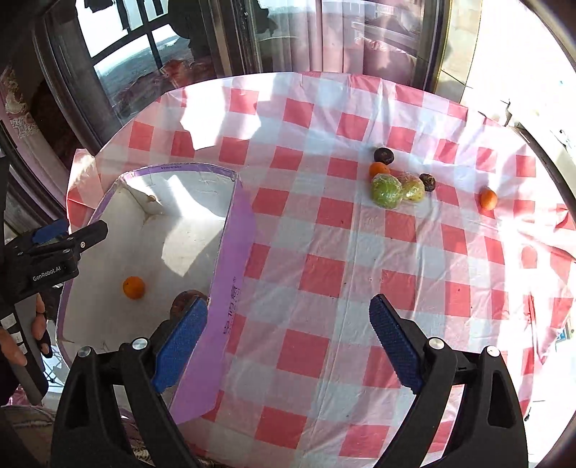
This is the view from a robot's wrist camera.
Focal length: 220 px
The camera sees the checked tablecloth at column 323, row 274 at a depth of 30.7cm.
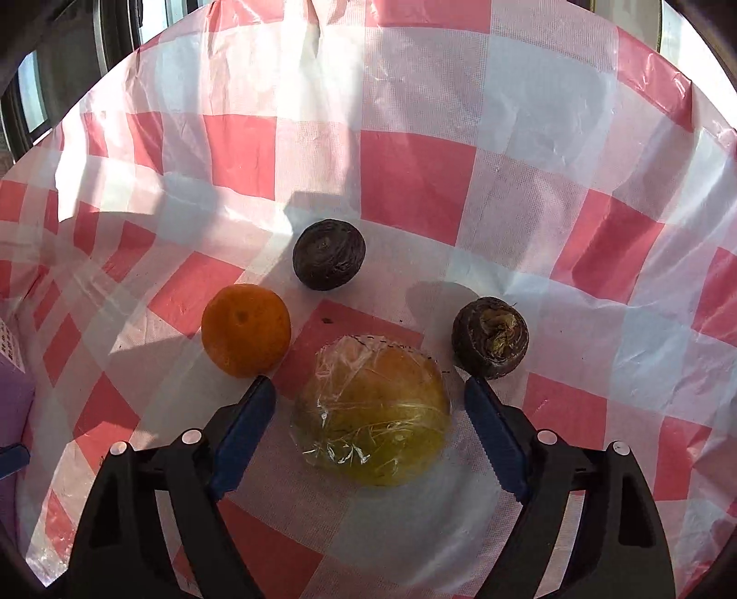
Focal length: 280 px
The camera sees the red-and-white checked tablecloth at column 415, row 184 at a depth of 13.1cm.
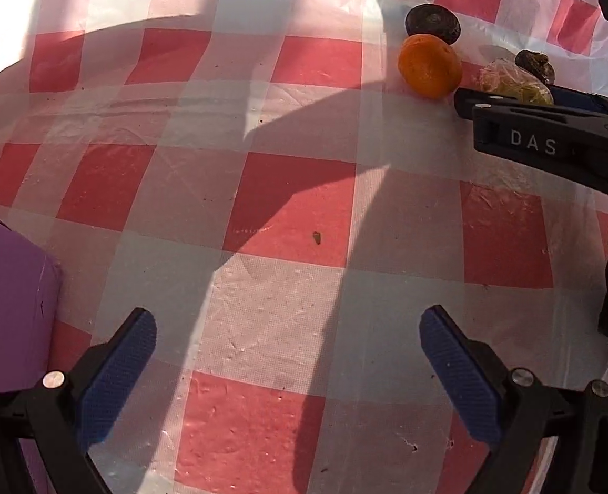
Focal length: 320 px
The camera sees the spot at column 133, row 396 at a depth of 12.2cm.
